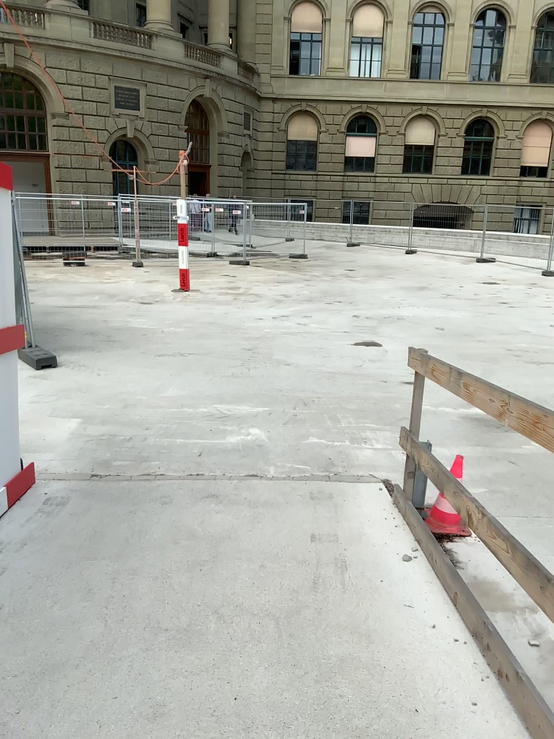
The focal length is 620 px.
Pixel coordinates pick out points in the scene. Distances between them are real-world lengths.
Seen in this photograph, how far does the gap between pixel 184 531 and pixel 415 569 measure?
131 cm

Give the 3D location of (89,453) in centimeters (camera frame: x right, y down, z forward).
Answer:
(-148, 67, 483)

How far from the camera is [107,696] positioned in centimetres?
219

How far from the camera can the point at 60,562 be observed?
3146mm

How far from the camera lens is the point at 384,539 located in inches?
137

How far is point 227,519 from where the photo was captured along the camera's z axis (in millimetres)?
3715

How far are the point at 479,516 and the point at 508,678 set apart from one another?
0.61m

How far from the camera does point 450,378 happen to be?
2.99 meters

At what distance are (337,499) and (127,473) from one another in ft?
5.06

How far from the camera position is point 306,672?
2.34m

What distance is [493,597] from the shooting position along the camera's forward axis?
3.33 m

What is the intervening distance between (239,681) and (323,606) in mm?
629

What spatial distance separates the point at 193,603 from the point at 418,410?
1748mm

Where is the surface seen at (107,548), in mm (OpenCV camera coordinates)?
(-923, 975, 3311)

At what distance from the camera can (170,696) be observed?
7.20ft

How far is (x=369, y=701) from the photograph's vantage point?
2.20 m

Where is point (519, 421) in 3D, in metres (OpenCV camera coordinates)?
(0.92, 0.21, 2.35)
